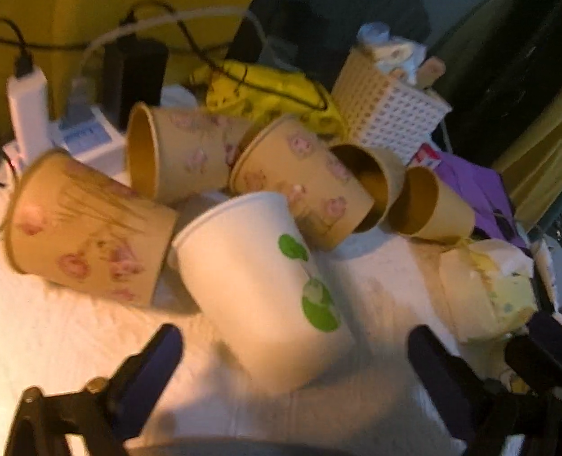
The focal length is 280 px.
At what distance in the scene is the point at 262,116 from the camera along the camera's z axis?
209mm

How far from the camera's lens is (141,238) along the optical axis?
10.5cm

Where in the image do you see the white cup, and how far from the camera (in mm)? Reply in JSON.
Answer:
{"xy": [259, 284], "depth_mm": 113}

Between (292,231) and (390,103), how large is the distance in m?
0.183

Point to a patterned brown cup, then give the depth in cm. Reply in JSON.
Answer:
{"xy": [87, 234], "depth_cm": 9.3}

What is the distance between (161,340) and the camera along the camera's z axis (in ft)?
0.291

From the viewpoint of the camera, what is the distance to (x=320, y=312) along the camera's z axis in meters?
0.117

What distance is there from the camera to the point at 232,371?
0.429 feet

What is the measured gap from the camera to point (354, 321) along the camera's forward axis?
0.177m

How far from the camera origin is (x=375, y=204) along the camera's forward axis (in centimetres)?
21.0

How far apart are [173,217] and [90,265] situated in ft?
0.145

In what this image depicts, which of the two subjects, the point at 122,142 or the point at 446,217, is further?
the point at 446,217

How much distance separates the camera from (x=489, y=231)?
0.972 ft

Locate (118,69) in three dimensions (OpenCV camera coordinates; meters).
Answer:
(-0.111, -0.111, 0.141)

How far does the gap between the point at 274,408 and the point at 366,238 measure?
159 mm

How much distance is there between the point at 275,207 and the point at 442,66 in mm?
255

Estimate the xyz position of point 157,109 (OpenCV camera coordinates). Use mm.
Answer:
(-71, -70, 137)

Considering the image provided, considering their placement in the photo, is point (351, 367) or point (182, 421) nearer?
point (182, 421)

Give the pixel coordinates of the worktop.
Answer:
(2, 343)

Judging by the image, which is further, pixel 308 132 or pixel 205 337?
pixel 308 132
